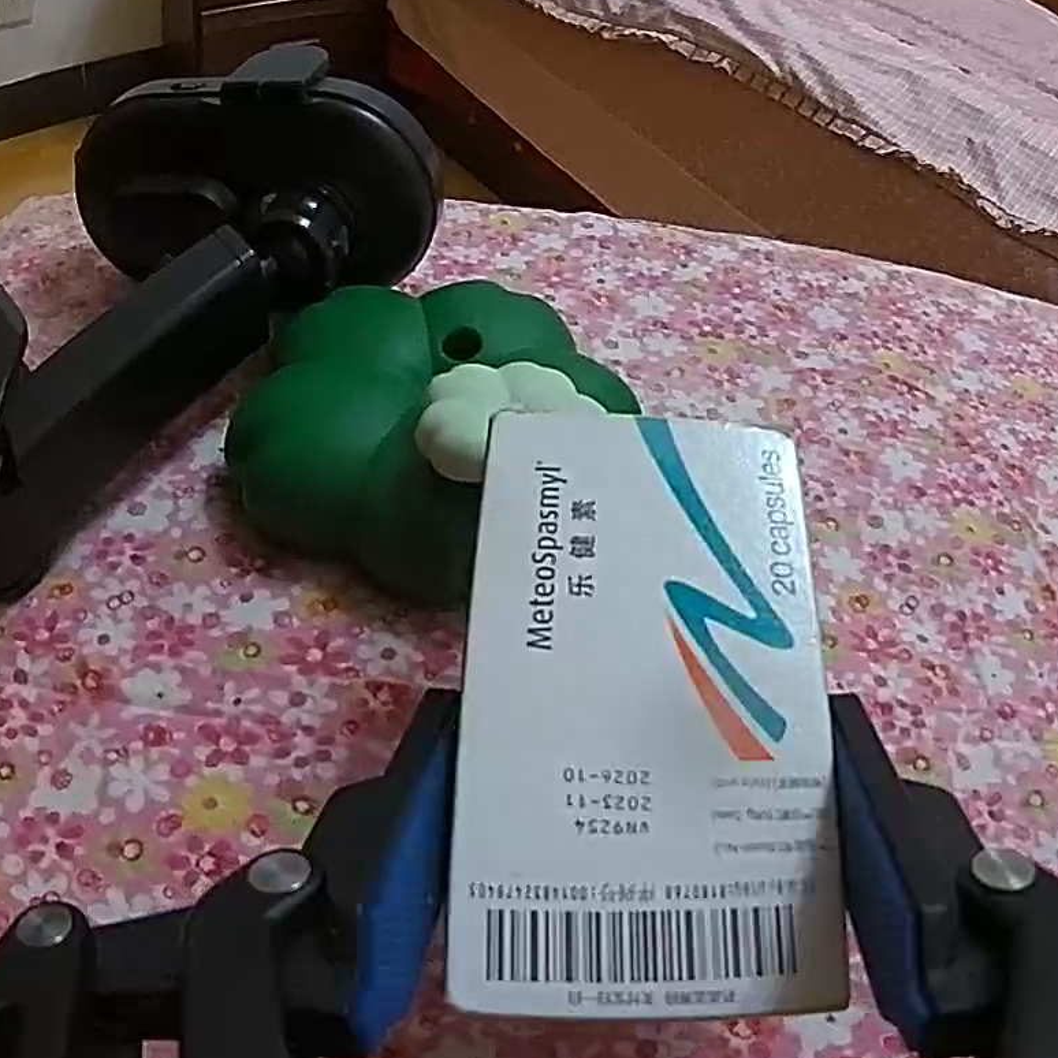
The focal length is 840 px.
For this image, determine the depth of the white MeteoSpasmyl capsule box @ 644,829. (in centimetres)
Roughly 9.5 cm.

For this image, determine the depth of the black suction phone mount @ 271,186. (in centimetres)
Roughly 18.8 cm.

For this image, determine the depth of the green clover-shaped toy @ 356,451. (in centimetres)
Roughly 16.0 cm.

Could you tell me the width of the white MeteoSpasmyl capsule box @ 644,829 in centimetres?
Roughly 4.7 cm.

